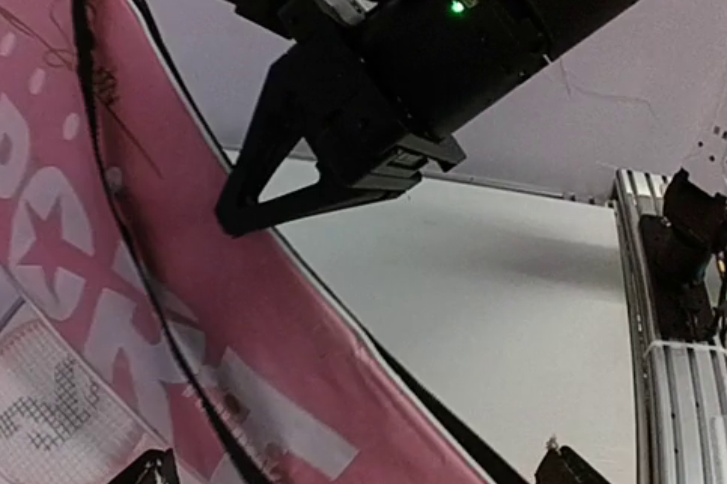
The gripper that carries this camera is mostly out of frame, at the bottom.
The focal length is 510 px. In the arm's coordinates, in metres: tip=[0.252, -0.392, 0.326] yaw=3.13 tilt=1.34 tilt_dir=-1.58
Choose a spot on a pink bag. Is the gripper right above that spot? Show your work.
Pink bag: pixel (57, 241)
Where the gripper would land: below the picture
Error right in the picture ~ -0.173 m
Error up in the picture ~ 0.153 m
Picture right, in the arm's axes = (cos(yaw), sin(yaw)) = (cos(3.13), sin(3.13)) = (-1.000, 0.012)
Picture up, in the arm's axes = (-sin(yaw), cos(yaw)) = (-0.012, -1.000)
Move = error right * picture right + error up * picture up = -0.173 * (-1.000, 0.012) + 0.153 * (-0.012, -1.000) = (0.171, -0.155) m
Goal = tip + move = (0.252, -0.392) + (0.171, -0.155) = (0.423, -0.547) m
Distance to move = sqrt(0.171**2 + (-0.155)**2) = 0.231 m
Lined up (within 0.02 m)? 0.231 >= 0.02, so no
